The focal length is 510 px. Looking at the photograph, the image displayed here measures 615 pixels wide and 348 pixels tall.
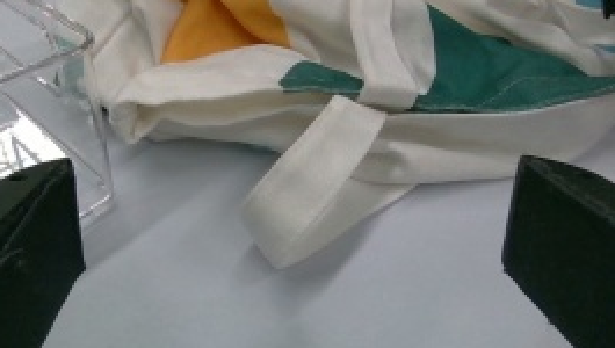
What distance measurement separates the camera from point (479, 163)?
244mm

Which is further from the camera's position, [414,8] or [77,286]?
[414,8]

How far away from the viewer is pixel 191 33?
0.827 feet

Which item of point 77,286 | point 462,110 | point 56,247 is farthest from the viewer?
point 462,110

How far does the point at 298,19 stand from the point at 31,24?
7.91 inches

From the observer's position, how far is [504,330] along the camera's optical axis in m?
0.194

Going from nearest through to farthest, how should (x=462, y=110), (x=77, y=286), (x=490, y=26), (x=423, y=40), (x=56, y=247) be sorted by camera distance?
1. (x=56, y=247)
2. (x=77, y=286)
3. (x=462, y=110)
4. (x=423, y=40)
5. (x=490, y=26)

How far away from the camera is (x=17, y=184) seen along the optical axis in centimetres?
7.7

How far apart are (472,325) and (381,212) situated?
0.059 meters

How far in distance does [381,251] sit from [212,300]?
0.072 metres

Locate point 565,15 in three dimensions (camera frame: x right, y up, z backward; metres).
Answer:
(0.156, 0.098, -0.325)

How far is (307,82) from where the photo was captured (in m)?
0.215

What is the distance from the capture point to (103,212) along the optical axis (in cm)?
20.7

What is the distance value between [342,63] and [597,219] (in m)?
0.189

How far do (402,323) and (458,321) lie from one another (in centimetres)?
2.1

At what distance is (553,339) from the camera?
7.65 inches

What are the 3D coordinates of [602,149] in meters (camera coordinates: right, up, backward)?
(0.153, 0.013, -0.284)

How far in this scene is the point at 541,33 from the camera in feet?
1.031

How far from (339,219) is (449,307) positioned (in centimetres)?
5.2

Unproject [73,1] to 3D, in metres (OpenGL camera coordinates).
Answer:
(-0.121, 0.089, -0.243)

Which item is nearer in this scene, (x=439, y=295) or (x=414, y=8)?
(x=439, y=295)

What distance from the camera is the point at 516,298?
0.206 meters

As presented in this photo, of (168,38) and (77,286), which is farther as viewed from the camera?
(168,38)
